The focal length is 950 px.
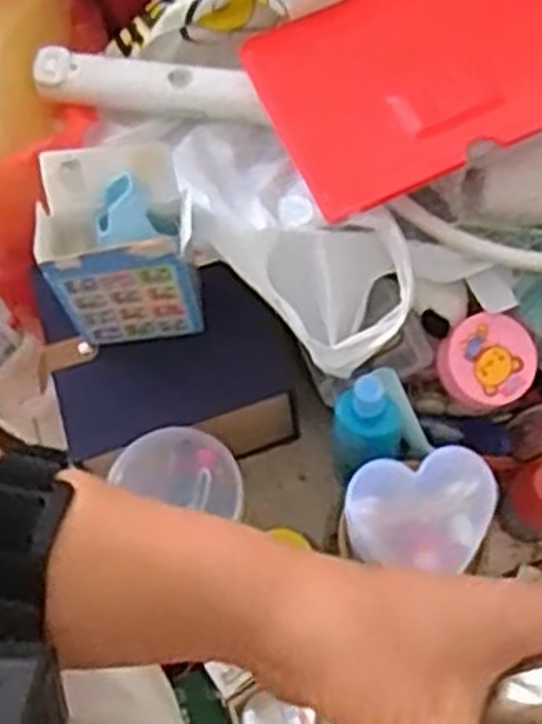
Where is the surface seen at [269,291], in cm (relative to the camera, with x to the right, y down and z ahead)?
(-0.1, -4.4, 57.7)

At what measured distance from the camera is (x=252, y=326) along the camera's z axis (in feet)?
2.307

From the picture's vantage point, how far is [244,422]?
0.749 m

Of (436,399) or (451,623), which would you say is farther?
(436,399)

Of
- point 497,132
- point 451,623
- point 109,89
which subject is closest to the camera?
point 451,623

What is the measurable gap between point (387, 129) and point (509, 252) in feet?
0.374

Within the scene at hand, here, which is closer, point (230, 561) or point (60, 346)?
point (230, 561)

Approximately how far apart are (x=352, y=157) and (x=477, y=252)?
105 millimetres

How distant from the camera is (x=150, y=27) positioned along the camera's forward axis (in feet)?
2.084

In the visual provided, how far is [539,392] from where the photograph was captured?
64.9 cm

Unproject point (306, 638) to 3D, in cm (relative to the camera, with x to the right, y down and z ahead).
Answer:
(1.2, 8.6, 31.2)

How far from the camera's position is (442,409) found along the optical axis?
677mm

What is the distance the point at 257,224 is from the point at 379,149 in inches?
3.57

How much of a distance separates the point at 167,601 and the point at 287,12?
17.37 inches

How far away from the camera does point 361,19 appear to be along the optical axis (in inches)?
24.73

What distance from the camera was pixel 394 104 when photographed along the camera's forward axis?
599 mm

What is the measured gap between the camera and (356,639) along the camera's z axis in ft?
1.019

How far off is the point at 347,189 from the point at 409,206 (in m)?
0.052

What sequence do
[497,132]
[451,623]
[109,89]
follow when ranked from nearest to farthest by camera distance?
[451,623] < [497,132] < [109,89]

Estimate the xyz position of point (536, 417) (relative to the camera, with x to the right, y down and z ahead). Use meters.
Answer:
(0.192, 0.040, 0.684)

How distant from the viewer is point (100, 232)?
57.2cm

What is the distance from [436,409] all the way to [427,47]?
0.828 feet

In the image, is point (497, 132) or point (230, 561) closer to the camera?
point (230, 561)
